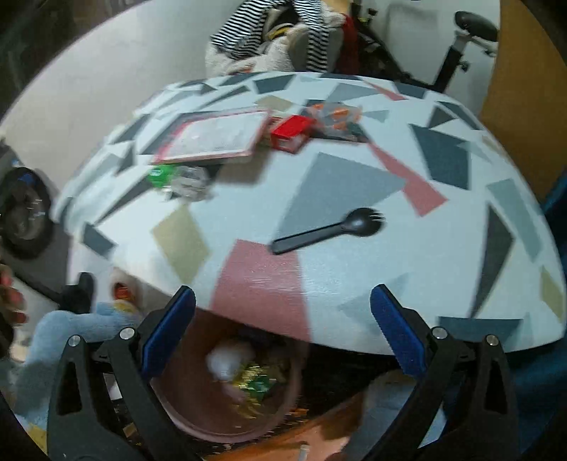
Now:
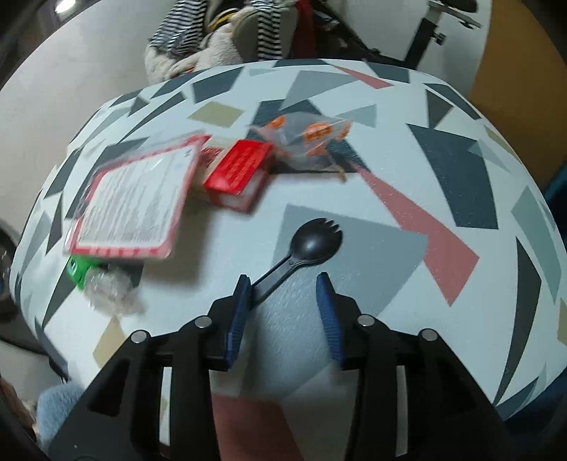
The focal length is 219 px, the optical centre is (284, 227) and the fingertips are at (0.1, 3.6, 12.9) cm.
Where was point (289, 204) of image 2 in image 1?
[320, 152]
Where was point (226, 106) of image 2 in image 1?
[282, 99]
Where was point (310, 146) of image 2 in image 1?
[336, 121]
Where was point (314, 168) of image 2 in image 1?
[338, 135]
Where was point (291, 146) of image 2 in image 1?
[325, 118]
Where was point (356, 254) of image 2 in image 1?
[357, 178]
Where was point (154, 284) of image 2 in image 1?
[224, 184]
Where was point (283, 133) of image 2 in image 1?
[321, 112]
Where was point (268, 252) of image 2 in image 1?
[304, 171]
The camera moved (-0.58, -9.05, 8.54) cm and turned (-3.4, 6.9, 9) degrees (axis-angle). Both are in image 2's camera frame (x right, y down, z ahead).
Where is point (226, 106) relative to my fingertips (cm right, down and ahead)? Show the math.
Match in image 1: (282, 99)
Lens distortion: too large to triangulate
Estimated depth ≈ 25.6 cm
Right of the camera ≈ -7.7 cm
Down from the camera ≈ -16.3 cm
Offset = (right, down, depth) - fingertips = (-7.7, -16.3, 25.6) - (0.1, 3.6, 12.9) = (-7.8, -19.9, 12.7) cm
Between the fingers? no
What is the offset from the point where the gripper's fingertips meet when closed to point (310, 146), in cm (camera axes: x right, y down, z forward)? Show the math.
Match in image 1: (336, 121)
Lens distortion: too large to triangulate
Estimated depth ≈ 14.6 cm
Right of the camera ≈ 1.8 cm
Down from the camera ≈ -5.7 cm
Offset = (right, down, depth) - fingertips = (1.8, -5.7, 14.6) - (0.1, 3.6, 12.9) = (1.7, -9.3, 1.7) cm
Between the fingers? no
